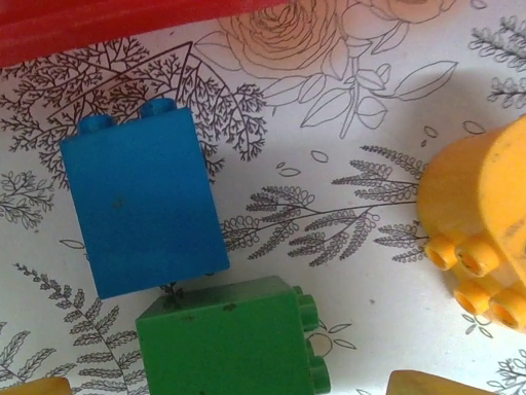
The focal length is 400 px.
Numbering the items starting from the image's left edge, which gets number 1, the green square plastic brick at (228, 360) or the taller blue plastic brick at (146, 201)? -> the taller blue plastic brick
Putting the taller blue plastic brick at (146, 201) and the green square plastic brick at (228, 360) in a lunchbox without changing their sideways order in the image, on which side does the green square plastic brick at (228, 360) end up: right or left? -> right
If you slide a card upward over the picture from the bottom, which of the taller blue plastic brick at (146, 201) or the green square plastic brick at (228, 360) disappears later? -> the taller blue plastic brick
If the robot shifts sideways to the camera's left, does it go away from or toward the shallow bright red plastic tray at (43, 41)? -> toward
